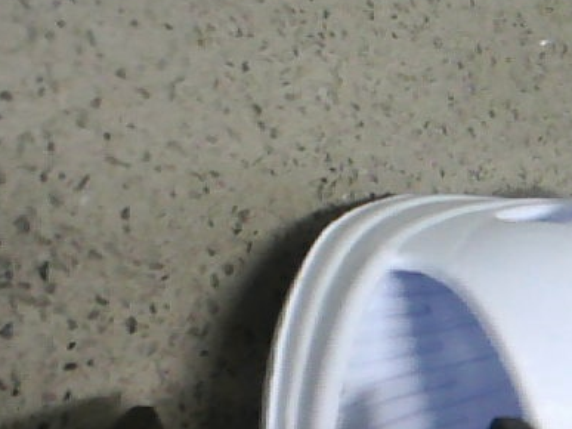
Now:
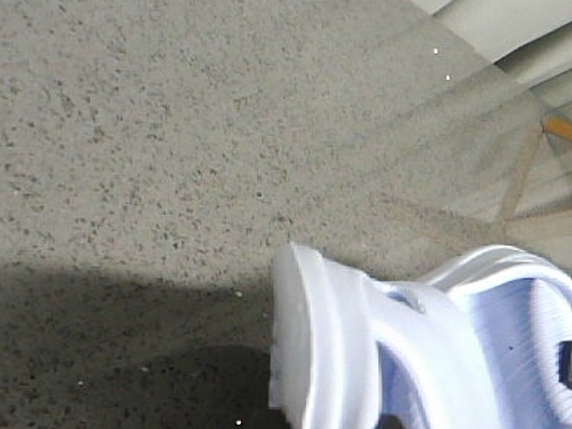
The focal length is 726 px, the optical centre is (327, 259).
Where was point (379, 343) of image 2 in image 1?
moved
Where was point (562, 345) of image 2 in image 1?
out of view
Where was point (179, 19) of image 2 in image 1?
out of view
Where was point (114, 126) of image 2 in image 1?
out of view
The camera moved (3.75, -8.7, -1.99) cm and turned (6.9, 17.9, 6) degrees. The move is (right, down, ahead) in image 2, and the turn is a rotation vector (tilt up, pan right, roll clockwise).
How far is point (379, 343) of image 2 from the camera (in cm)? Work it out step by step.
Same point in image 1: it moved, so can't triangulate
Depth: about 16.5 cm
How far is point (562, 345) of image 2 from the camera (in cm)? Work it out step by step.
Same point in image 1: out of view, so can't triangulate
Depth: about 33.1 cm
